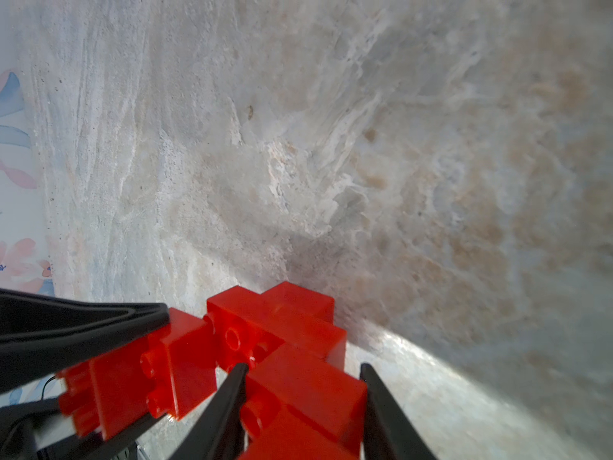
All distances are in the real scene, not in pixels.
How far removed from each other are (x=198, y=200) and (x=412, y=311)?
14.7 cm

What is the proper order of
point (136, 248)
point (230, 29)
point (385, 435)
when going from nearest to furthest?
1. point (385, 435)
2. point (230, 29)
3. point (136, 248)

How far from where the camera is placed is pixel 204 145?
165 mm

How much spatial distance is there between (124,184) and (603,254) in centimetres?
30.9

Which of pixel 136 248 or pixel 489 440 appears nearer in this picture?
pixel 489 440

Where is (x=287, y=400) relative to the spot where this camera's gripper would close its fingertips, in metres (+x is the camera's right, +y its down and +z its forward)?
(-0.006, -0.006, -0.022)

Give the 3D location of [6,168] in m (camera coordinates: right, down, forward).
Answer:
(-0.525, -0.101, 0.453)

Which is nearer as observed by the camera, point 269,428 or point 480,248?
point 269,428

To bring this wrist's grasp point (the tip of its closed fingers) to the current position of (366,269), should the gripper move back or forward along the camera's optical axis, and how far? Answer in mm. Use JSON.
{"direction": "forward", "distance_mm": 19}

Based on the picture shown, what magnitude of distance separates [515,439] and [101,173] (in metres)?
0.362

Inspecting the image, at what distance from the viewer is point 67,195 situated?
357 millimetres

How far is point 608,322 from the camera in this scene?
0.074 metres

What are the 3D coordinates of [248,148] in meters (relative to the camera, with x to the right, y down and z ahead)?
(-0.032, -0.042, 0.144)

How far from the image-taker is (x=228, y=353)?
0.367 feet

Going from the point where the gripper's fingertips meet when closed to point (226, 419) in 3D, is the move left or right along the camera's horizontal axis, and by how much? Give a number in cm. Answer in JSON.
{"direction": "left", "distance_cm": 2.3}

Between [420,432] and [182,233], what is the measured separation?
18.4 cm

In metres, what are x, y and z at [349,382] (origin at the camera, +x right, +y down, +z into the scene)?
(0.013, 0.044, 0.079)

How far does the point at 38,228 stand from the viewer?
49.5 centimetres

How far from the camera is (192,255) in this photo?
0.635 feet

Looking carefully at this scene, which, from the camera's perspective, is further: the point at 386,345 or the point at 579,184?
the point at 386,345

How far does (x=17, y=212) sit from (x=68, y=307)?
56.7 cm

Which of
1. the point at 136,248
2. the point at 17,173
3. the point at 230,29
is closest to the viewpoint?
the point at 230,29

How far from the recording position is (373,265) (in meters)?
0.112

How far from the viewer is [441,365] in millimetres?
102

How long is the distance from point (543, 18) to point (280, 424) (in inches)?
4.97

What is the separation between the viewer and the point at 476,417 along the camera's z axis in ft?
0.318

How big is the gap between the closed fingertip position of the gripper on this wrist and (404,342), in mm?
43
